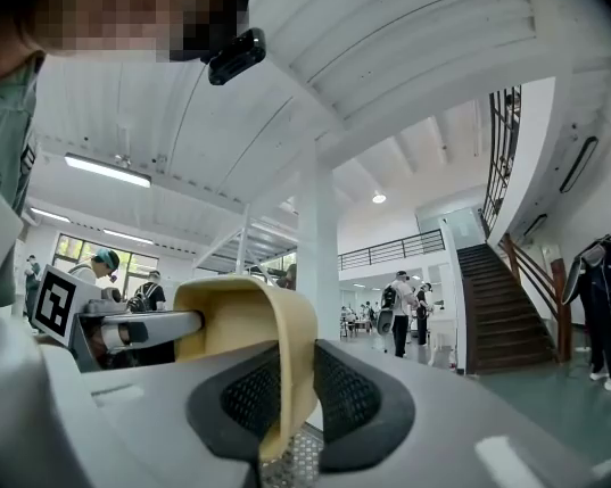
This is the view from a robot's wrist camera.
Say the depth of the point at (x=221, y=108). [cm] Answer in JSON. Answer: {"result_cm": 123}
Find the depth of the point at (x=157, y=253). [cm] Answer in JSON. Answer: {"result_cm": 425}
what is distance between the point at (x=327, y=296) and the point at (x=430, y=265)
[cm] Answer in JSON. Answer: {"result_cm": 525}
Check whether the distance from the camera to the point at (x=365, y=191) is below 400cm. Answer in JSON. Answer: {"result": false}
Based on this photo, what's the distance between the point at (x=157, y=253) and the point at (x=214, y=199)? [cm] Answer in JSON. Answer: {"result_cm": 374}
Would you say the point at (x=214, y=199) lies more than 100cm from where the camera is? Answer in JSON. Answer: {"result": true}
